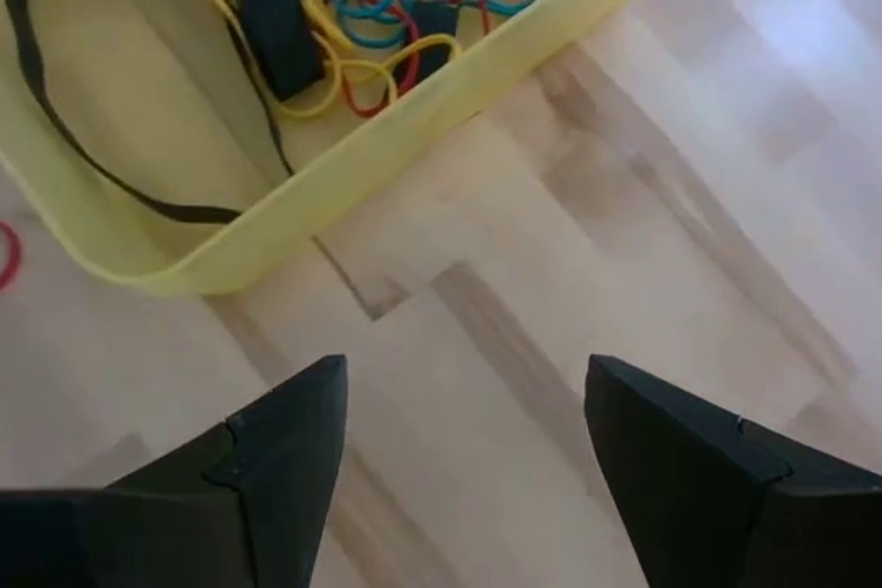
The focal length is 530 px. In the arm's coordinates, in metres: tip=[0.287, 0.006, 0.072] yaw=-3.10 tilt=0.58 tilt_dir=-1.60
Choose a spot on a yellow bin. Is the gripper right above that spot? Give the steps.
Yellow bin: pixel (155, 100)
Spot straight below the gripper: (445, 395)
Gap right in the image ≈ -0.112 m
Gap up in the image ≈ 0.112 m
Image right, in the arm's axes = (cos(yaw), sin(yaw)) = (cos(-3.10), sin(-3.10)) = (-0.999, -0.042)
Image up, in the arm's axes = (-sin(yaw), cos(yaw)) = (0.042, -0.999)
Move = gap right × image right + gap up × image up = -0.112 × (-0.999, -0.042) + 0.112 × (0.042, -0.999) = (0.117, -0.107) m
Goal = tip + move = (0.287, 0.006) + (0.117, -0.107) = (0.404, -0.101) m
Distance to move = √(0.117² + (-0.107)²) = 0.159 m
Lined up (within 0.02 m)? 0.159 ≥ 0.02, so no
